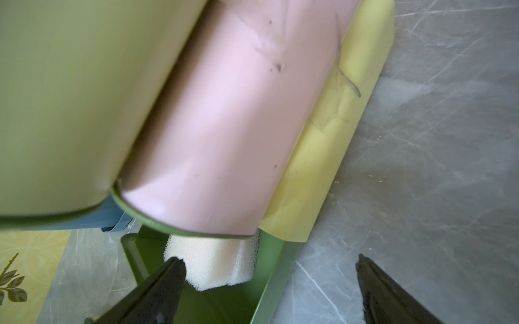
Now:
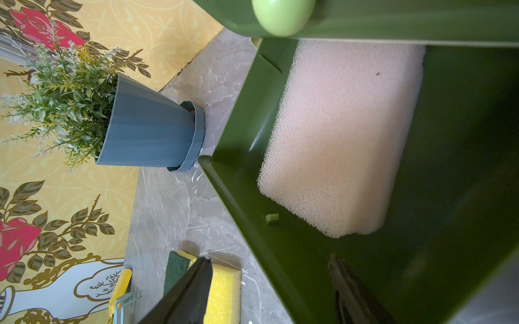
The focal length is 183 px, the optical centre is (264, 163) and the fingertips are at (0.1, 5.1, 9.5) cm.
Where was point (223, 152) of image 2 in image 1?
[146, 233]
